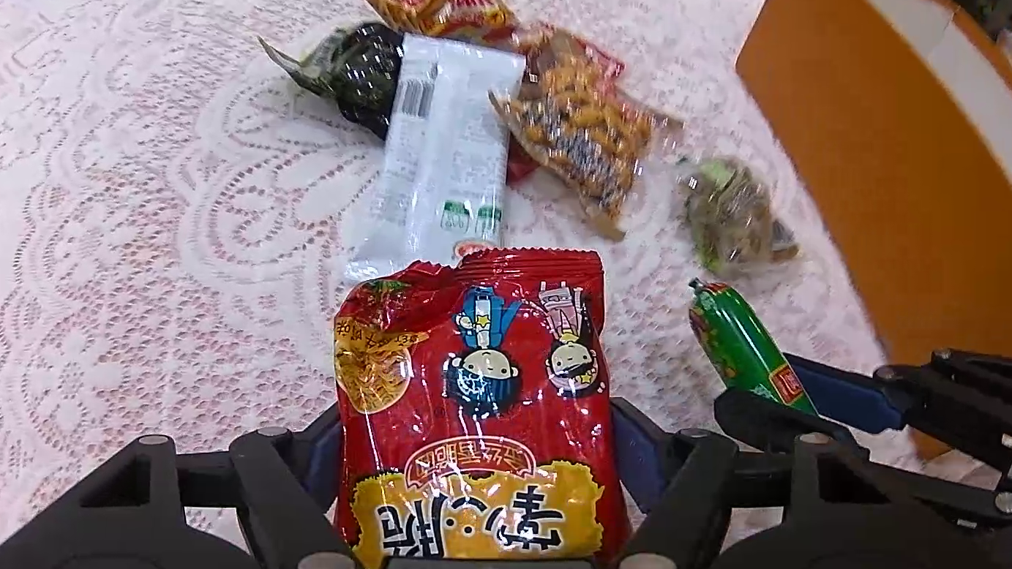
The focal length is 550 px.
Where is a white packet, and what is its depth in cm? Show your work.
Location: (443, 149)
Opposite edges: (382, 161), (505, 179)
Apparent span = sqrt((505 - 382)**2 + (179 - 161)**2) = 124 px
Actual span ~ 5.5 cm
Depth = focal length * actual span / apparent span = 550 * 5.5 / 124 = 24.4 cm
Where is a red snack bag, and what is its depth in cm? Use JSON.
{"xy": [476, 397], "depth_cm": 12.8}
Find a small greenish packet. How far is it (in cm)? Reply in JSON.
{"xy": [732, 219], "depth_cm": 23.7}
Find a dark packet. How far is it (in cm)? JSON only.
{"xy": [359, 72], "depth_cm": 25.7}
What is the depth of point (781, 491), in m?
0.083
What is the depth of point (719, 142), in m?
0.299
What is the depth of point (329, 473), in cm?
10.9
